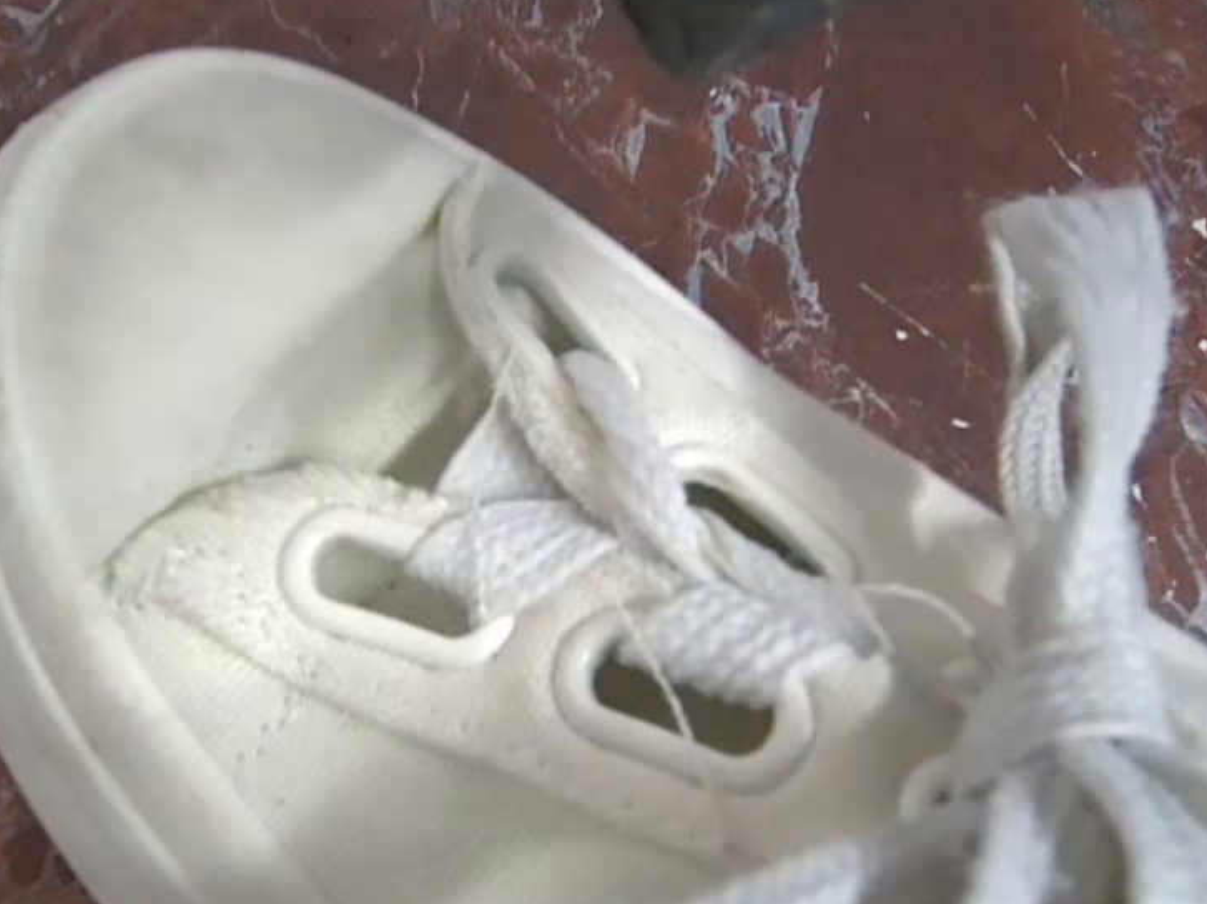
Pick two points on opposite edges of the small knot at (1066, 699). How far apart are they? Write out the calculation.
Actual size ≈ 1.5 cm
Edge pixels: (963, 727), (1159, 675)
Size in the image = sqrt((1159 - 963)^2 + (727 - 675)^2) = 203 px
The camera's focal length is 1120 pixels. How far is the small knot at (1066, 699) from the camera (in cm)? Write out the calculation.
Distance = focal length * actual size / size in the image = 1120 * 1.5 / 203 = 8.3 cm
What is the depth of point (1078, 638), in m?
0.09
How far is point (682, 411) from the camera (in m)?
0.12
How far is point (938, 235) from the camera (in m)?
0.22
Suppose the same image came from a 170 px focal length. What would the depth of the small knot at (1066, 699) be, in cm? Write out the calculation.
Distance = focal length * actual size / size in the image = 170 * 1.5 / 203 = 1.3 cm
